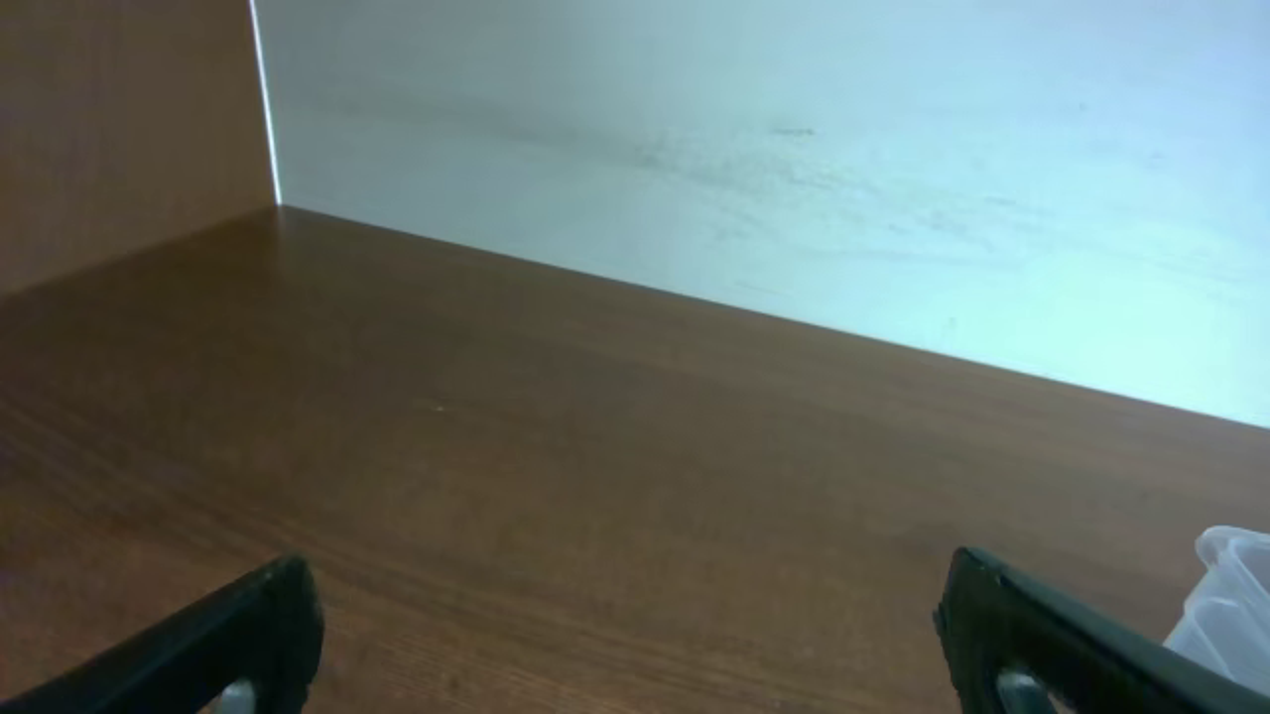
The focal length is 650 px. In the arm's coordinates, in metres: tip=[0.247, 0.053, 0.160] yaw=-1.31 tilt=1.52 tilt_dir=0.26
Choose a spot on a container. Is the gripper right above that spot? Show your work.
Container: pixel (1219, 637)
Spot straight below the gripper: below the image
Error right in the image ≈ 0.234 m
Error up in the image ≈ 0.092 m
Image right, in the arm's axes = (cos(yaw), sin(yaw)) = (cos(-1.31), sin(-1.31)) = (0.258, -0.966)
Image up, in the arm's axes = (-sin(yaw), cos(yaw)) = (0.966, 0.258)
Move = error right · image right + error up · image up = 0.234 · (0.258, -0.966) + 0.092 · (0.966, 0.258) = (0.149, -0.202) m
Target = tip + move = (0.247, 0.053) + (0.149, -0.202) = (0.396, -0.149) m
Length of the move = √(0.149² + (-0.202)²) = 0.251 m
Lined up (within 0.02 m)? 0.251 ≥ 0.02, so no
